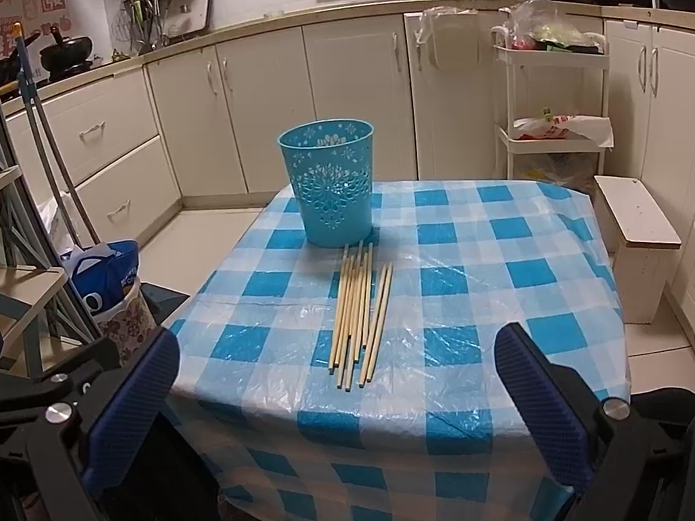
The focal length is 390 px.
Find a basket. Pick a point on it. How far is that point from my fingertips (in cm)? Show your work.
Where the fingertips would meet: pixel (340, 329), depth ~ 12.9 cm
Basket: pixel (329, 154), depth ~ 48.1 cm
Ahead = object depth - fingertip depth = 48.1 - 12.9 = 35.2 cm
Right of the fingertips ~ -1.2 cm
Down from the fingertips ~ -12.2 cm
Total distance = sqrt(ahead**2 + right**2 + down**2) = sqrt(35.2**2 + (-1.2)**2 + (-12.2)**2) = 37.3 cm
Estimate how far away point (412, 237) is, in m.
0.556
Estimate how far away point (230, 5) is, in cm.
177.5
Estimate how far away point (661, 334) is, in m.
0.723
